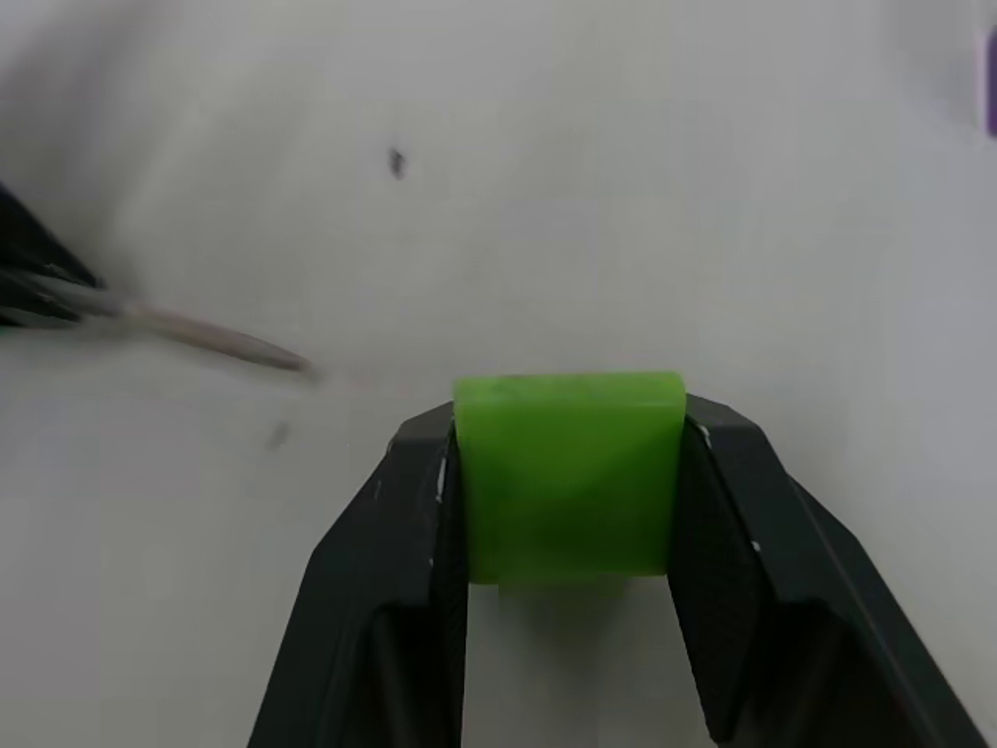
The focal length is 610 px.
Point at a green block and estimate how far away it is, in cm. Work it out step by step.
Position in the image: (569, 458)
Edges: (569, 376), (575, 580)
Apparent size = sqrt((575 - 569)**2 + (580 - 376)**2) = 204 px
Real size ~ 2.8 cm
Distance from the camera = focal length * real size / apparent size = 610 * 2.8 / 204 = 8.4 cm
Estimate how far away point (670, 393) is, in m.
0.08
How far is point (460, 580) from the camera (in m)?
0.07
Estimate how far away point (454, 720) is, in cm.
6.7
